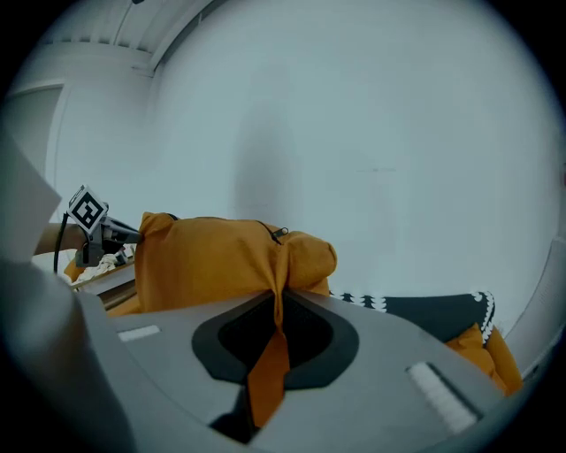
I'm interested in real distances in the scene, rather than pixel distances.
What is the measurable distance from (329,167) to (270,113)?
266 millimetres

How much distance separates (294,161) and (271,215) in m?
0.189

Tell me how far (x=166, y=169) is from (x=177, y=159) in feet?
0.671

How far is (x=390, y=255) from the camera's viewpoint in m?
0.305

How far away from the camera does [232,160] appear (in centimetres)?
47.1

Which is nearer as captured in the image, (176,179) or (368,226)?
(368,226)

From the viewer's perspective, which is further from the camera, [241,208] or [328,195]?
[241,208]

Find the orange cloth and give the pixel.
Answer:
[276, 264]

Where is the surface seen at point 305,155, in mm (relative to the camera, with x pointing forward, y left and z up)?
(351, -67, 197)

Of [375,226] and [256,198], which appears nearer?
[375,226]

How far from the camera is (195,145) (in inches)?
21.84

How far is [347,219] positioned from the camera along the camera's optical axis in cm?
34.4

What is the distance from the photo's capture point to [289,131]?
0.351 metres

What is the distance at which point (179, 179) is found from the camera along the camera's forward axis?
0.681 meters

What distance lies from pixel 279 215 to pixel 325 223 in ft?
0.485

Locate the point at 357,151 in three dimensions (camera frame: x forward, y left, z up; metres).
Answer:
(0.289, -0.194, 0.186)

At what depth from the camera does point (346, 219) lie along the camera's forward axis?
346mm

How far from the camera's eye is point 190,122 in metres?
0.537
